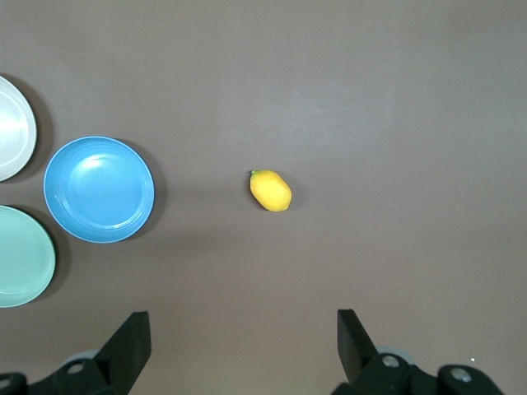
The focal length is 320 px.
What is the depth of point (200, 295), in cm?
65.6
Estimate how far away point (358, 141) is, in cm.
62.4
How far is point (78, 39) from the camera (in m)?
0.58
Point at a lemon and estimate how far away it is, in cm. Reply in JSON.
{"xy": [269, 189], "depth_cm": 57.3}
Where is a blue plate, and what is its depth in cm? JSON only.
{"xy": [97, 180], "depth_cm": 60.3}
